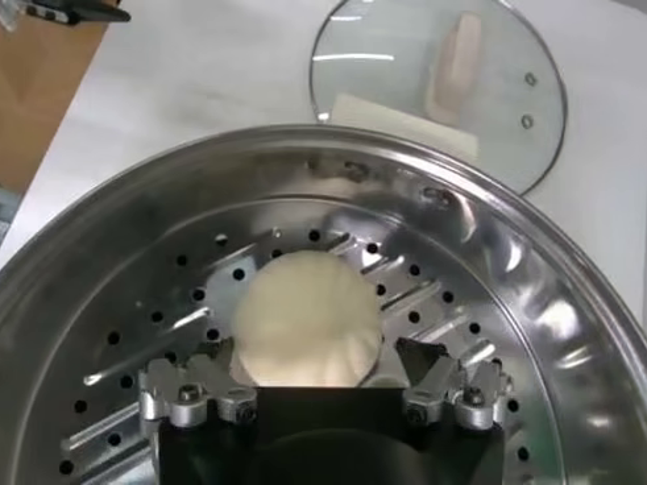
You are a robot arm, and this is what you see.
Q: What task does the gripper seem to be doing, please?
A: Handling a bun in a steamer
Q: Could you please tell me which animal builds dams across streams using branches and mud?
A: The beaver
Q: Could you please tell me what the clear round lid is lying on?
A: A white tabletop surface
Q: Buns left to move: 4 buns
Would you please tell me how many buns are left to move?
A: 4 buns
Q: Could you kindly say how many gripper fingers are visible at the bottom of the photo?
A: There are two gripper fingers visible.
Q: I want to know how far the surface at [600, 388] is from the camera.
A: 201 mm
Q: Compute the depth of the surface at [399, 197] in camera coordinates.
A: 227 mm
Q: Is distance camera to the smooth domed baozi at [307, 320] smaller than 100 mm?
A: nope
